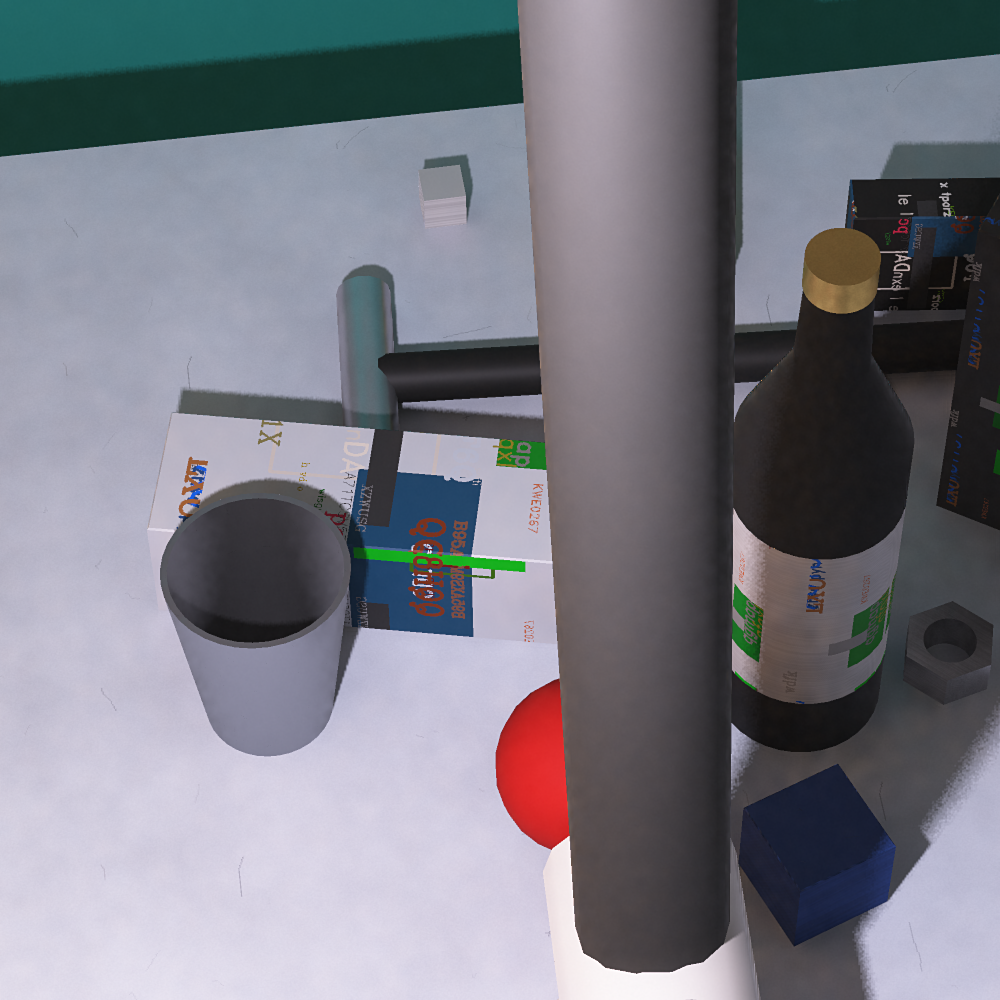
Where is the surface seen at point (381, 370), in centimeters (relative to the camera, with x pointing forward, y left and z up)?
(171.2, 5.7, 6.3)

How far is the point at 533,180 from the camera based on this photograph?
1017 mm

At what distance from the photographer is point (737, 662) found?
1.578 metres

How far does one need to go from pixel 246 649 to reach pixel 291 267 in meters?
0.321

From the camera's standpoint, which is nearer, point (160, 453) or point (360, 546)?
point (360, 546)

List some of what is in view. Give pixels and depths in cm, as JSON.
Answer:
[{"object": "box", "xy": [393, 513], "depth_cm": 161.0}, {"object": "nut", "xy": [958, 634], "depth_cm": 163.6}]

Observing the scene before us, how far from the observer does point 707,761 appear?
1243 millimetres

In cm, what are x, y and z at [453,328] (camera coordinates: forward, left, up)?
(176.0, 2.3, 8.5)

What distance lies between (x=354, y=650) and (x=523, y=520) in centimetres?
10.6

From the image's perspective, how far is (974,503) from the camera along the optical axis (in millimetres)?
1676

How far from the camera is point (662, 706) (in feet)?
3.936

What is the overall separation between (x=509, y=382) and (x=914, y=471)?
0.656ft

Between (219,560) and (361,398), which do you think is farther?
(361,398)

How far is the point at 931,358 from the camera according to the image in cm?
172.3

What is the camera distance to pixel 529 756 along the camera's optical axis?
5.026ft

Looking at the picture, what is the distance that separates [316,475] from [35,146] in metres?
0.605

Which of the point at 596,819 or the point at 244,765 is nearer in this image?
the point at 596,819

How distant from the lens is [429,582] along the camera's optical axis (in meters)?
1.616
